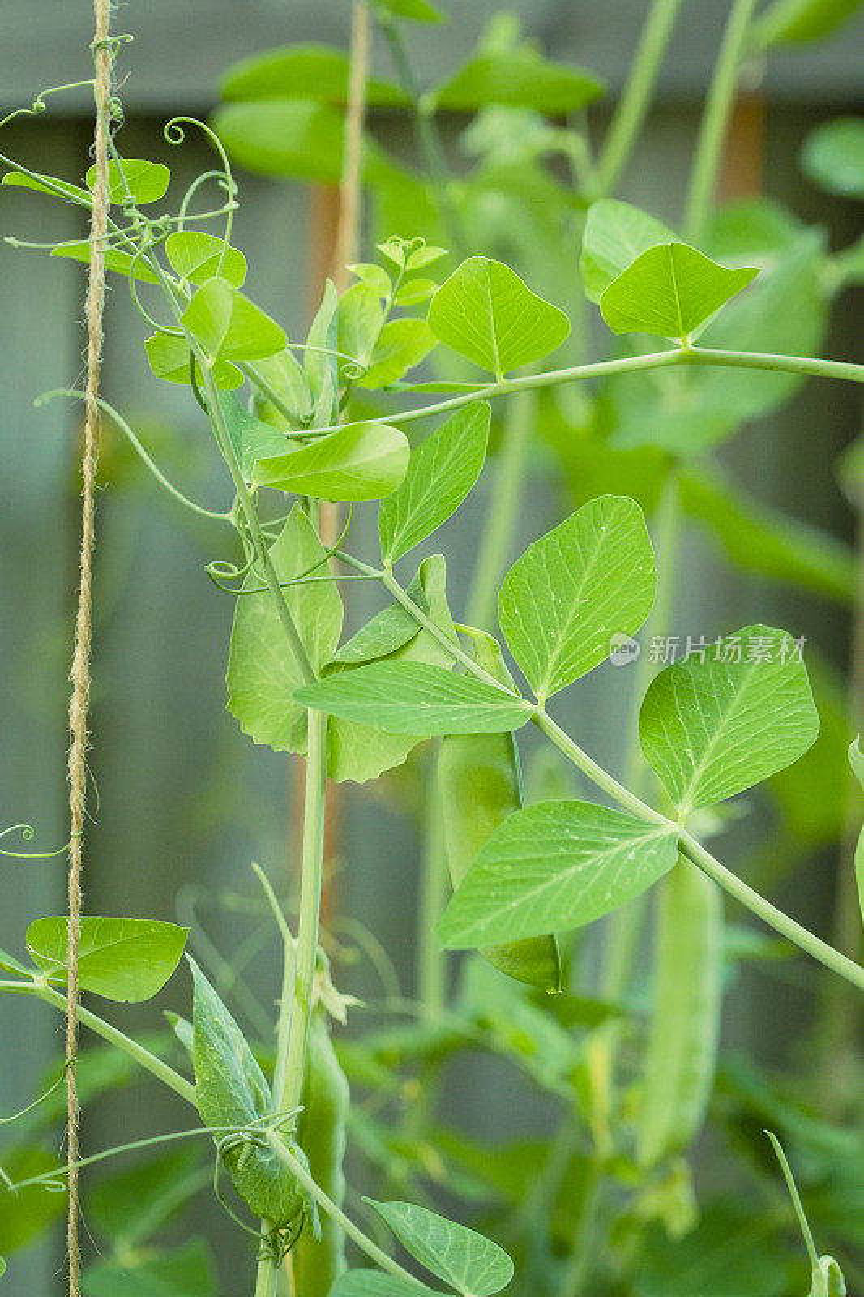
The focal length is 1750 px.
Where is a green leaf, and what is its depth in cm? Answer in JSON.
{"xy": [239, 1104], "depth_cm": 39.5}
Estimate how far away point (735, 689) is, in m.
0.398
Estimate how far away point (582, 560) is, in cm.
39.6
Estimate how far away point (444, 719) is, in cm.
37.6
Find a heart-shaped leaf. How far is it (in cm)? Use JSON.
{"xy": [555, 873], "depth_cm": 36.5}
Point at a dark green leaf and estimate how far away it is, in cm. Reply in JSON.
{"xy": [417, 701], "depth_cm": 37.7}
